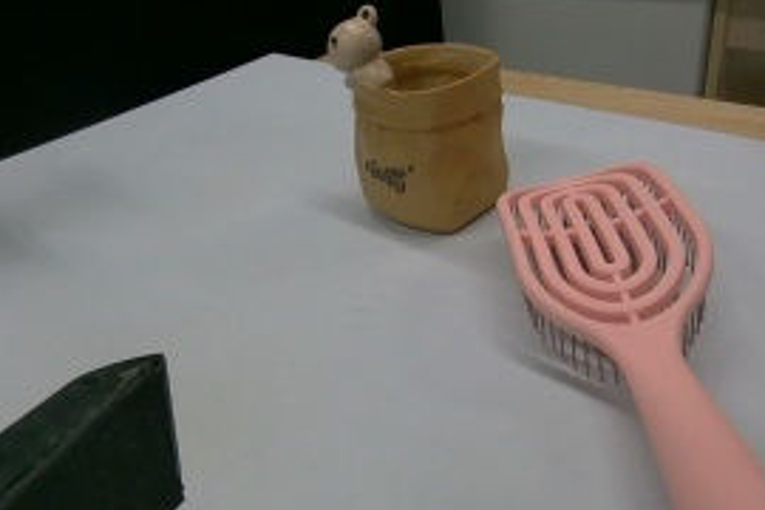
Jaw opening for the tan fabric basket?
About 3.0 inches.

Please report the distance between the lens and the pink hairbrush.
About 9.5 inches.

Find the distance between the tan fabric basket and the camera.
About 11.3 inches.

